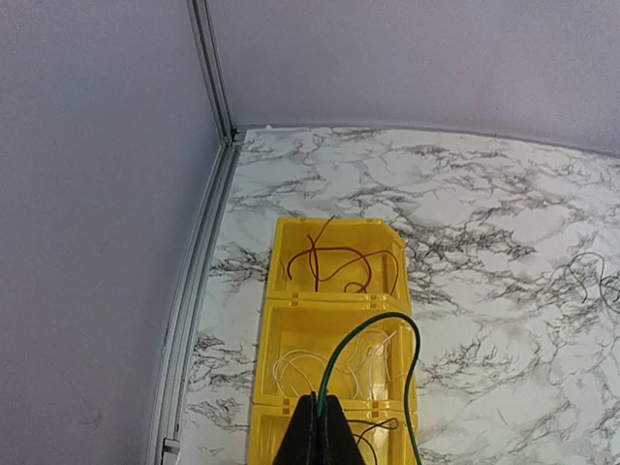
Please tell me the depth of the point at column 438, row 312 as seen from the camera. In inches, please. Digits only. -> 16.9
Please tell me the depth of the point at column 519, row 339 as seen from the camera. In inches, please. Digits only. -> 15.6
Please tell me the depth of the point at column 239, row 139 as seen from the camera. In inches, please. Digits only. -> 26.9
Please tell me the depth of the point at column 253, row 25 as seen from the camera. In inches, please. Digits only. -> 20.1
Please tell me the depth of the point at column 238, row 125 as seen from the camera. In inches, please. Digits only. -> 27.7
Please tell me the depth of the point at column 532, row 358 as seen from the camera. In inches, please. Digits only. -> 14.8
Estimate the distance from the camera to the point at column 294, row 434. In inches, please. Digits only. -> 2.7
